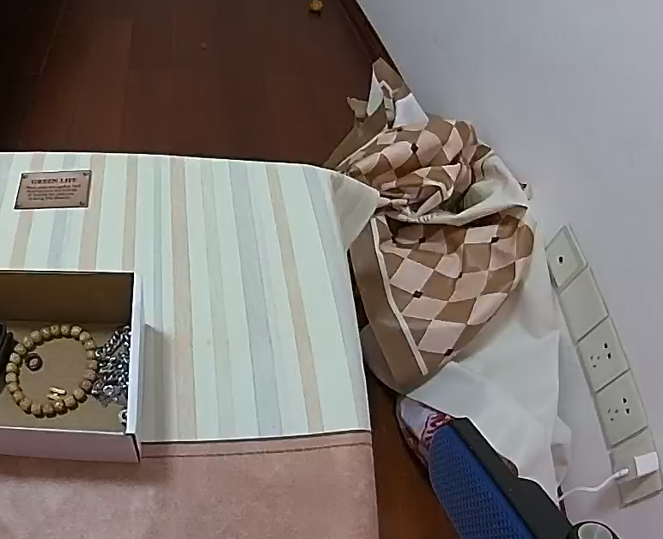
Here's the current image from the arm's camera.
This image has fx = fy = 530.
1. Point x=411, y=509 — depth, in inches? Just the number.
31.6
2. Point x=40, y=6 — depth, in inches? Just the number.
56.9
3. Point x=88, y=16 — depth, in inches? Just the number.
57.0
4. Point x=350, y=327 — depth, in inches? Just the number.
17.8
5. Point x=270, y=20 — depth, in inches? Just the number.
63.7
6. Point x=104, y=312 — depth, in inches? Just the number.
15.0
